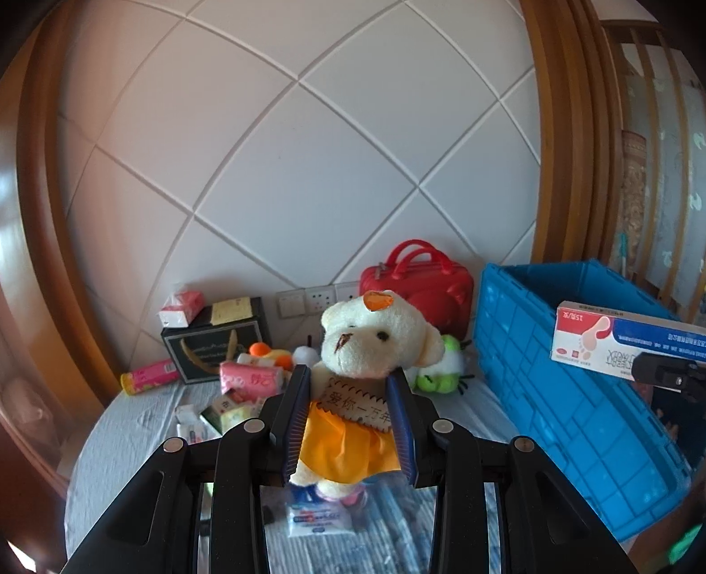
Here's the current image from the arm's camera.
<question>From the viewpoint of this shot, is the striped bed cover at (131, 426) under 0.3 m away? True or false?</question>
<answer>false</answer>
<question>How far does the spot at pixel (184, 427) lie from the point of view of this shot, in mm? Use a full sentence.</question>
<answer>The camera is separated from the spot at pixel (184, 427) by 463 mm.</answer>
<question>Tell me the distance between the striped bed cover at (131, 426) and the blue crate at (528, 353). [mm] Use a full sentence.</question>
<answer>A straight line from the striped bed cover at (131, 426) to the blue crate at (528, 353) would be 937 mm long.</answer>
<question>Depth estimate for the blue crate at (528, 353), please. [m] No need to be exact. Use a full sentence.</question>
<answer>Looking through the camera, the blue crate at (528, 353) is about 0.39 m away.</answer>
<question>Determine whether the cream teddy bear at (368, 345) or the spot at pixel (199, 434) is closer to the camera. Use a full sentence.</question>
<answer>From the camera's viewpoint, the closer of the cream teddy bear at (368, 345) and the spot at pixel (199, 434) is the cream teddy bear at (368, 345).</answer>
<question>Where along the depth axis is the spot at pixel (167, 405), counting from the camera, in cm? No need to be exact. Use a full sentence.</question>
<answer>The estimated depth of the spot at pixel (167, 405) from the camera is 58 cm.</answer>
